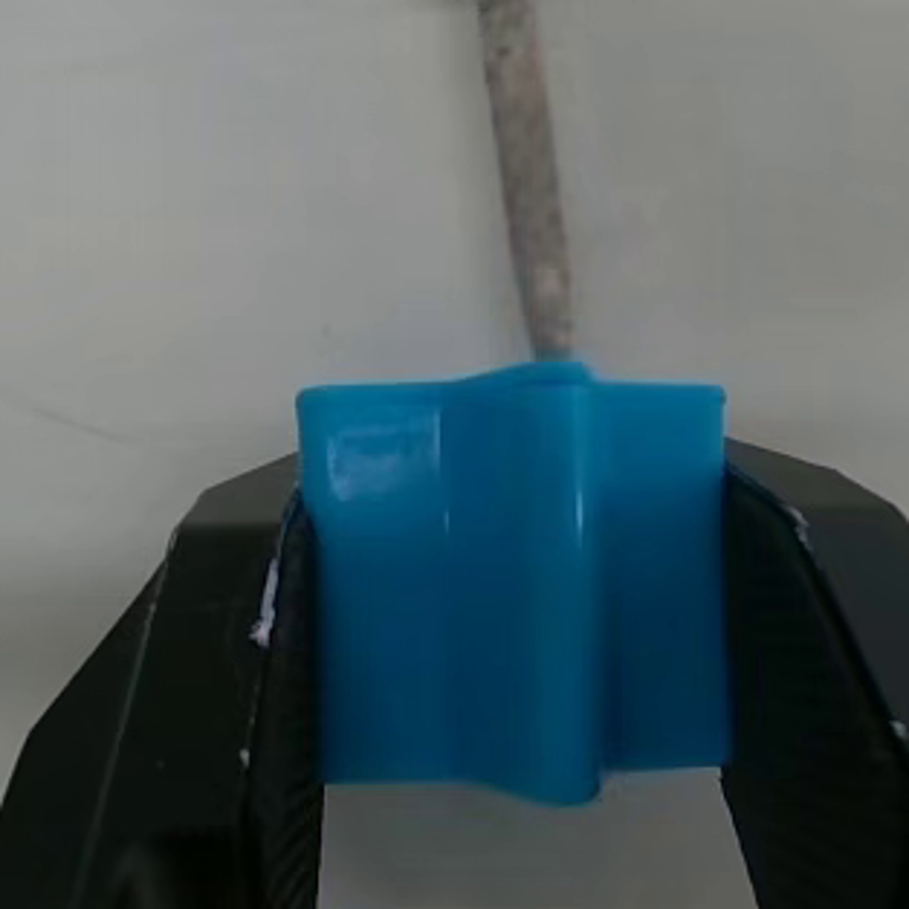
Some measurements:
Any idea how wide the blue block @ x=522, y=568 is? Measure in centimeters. Something like 2.9 cm.
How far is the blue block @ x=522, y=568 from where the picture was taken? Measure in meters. Close to 0.078 m.
